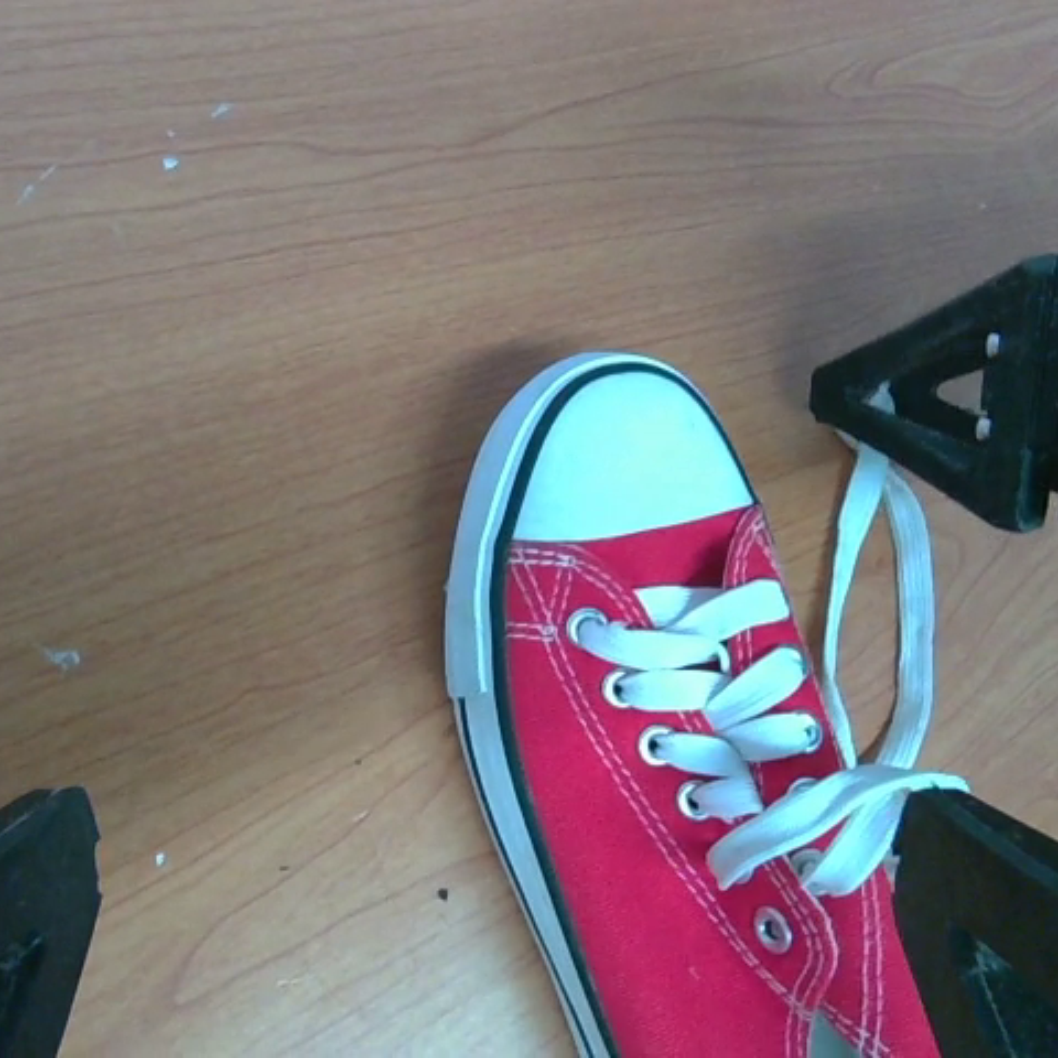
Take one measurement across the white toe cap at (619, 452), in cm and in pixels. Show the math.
Physical size ≈ 4.1 cm
Opposite edges: (603, 373), (636, 531)
Apparent size = √((636 - 603)² + (531 - 373)²) = 161 px
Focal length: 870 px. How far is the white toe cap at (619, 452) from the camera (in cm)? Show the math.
Depth = focal length × physical size / apparent size = 870 × 4.1 / 161 = 22.2 cm
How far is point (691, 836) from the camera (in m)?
0.200
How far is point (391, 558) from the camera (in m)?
0.229
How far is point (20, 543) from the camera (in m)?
0.199
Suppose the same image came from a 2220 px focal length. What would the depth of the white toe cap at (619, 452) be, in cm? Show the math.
Depth = focal length × physical size / apparent size = 2220 × 4.1 / 161 = 56.5 cm
